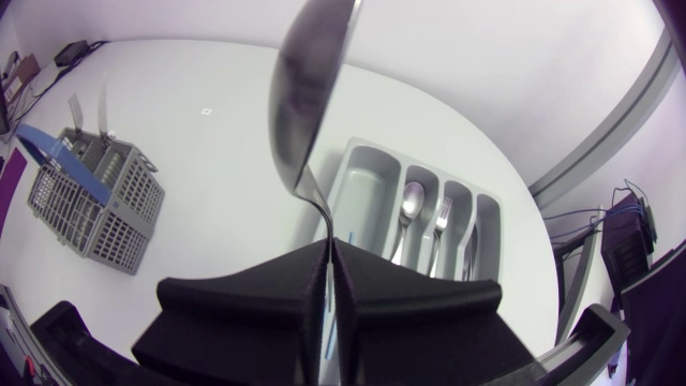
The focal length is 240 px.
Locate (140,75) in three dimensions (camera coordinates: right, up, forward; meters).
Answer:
(-0.498, 0.272, 0.440)

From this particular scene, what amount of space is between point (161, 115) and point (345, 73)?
0.42m

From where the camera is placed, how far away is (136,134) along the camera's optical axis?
356mm

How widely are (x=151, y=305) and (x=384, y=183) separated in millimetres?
397

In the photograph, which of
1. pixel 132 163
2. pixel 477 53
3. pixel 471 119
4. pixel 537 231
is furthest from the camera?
pixel 471 119

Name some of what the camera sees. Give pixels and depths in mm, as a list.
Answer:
- fork (441, 220): 356 mm

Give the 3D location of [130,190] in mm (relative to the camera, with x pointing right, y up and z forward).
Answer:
(-246, -12, 220)

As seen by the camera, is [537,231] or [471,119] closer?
[537,231]

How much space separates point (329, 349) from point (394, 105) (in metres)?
0.47

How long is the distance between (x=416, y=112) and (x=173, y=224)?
0.51 meters

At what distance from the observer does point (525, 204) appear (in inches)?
17.18

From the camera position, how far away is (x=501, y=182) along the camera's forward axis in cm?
45.0

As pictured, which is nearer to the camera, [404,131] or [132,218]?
[132,218]

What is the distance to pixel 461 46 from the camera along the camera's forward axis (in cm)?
45.2

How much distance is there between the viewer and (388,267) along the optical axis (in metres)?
0.06

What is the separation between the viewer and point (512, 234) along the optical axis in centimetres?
38.8

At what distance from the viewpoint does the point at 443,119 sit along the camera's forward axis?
0.51 m

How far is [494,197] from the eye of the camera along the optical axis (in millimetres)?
349
